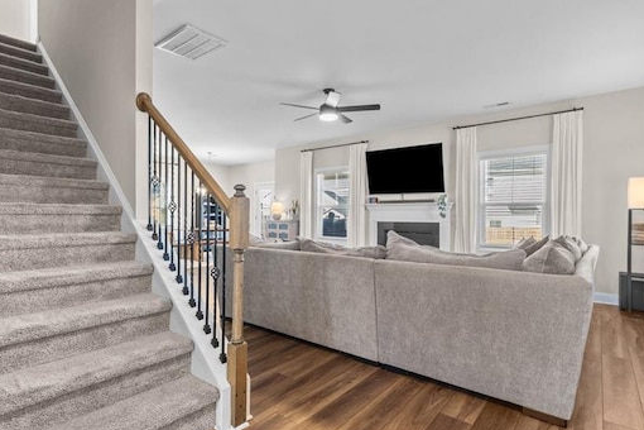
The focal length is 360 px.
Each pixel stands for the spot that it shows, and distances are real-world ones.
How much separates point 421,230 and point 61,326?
5337mm

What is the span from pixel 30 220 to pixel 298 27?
2463 mm

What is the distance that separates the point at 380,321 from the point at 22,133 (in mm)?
3039

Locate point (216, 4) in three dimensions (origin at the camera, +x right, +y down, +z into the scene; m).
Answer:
(-0.81, -1.61, 2.76)

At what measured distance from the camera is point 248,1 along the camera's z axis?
2.73m

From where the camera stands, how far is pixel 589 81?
425 centimetres

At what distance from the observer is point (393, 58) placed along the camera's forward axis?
145 inches

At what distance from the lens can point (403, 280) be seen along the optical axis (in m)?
2.39

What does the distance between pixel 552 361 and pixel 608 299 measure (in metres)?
3.54

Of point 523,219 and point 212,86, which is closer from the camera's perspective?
point 212,86

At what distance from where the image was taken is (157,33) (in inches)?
126

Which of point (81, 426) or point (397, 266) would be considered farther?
point (397, 266)

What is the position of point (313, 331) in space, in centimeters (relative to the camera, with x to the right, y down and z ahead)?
(-7, 93, 288)

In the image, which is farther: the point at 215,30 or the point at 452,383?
the point at 215,30

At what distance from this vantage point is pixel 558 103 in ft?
16.4

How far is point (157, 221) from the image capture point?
8.23ft

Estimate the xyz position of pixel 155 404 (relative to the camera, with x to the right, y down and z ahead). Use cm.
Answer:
(-78, 88, 167)

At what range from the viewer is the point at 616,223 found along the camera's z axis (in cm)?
457

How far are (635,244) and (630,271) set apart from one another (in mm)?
429

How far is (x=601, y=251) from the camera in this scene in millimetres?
4665

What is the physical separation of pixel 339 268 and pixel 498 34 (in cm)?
248

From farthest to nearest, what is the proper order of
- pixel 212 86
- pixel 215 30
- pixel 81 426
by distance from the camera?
pixel 212 86 > pixel 215 30 > pixel 81 426

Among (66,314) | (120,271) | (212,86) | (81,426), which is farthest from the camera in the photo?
(212,86)
